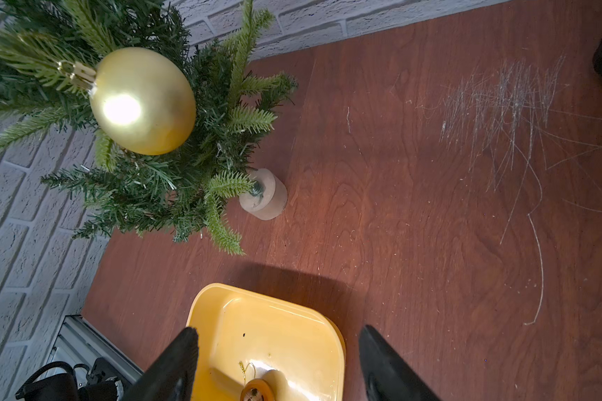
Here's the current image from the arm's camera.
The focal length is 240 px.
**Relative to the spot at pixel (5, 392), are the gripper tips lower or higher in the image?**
higher

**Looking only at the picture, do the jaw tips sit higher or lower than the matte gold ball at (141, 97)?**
lower

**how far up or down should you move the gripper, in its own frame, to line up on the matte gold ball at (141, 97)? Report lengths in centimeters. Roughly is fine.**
8 cm up

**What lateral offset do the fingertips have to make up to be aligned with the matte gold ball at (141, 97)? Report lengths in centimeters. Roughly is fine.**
8 cm left

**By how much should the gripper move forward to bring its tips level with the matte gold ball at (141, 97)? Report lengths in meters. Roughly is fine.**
0.07 m

